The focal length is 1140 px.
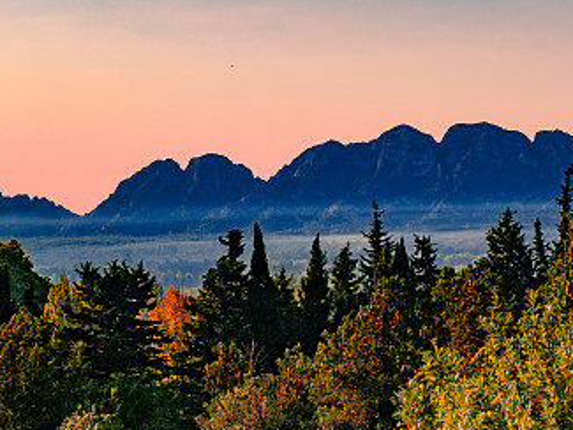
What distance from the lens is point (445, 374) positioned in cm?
3553

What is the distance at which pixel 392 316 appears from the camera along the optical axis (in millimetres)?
42813

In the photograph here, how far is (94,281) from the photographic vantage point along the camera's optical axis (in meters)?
77.6

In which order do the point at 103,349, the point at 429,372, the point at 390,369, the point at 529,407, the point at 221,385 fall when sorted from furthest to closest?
the point at 103,349
the point at 221,385
the point at 390,369
the point at 429,372
the point at 529,407

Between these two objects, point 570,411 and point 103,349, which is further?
point 103,349

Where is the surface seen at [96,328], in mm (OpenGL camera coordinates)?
(-12330, -7367, -74016)

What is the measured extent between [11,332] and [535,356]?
993 inches

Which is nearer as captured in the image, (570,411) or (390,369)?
(570,411)

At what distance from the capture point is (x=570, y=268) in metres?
49.6

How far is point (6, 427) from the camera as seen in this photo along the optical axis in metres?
44.5

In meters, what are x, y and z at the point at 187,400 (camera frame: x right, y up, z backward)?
(-5.52, -10.40, -63.86)

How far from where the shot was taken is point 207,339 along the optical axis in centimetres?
7760

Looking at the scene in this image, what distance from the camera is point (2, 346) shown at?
150 feet

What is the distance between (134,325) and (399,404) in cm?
3784

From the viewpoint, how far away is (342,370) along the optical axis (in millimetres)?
39776

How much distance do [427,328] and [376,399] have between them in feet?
24.9

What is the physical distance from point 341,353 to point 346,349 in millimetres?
236

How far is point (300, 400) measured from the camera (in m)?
41.6

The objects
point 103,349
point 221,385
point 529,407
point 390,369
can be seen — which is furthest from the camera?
point 103,349

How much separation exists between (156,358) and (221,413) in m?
36.6

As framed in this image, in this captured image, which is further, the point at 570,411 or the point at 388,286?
the point at 388,286

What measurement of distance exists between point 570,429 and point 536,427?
92 cm

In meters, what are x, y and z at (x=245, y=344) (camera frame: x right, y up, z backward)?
(-2.74, -8.76, -77.15)
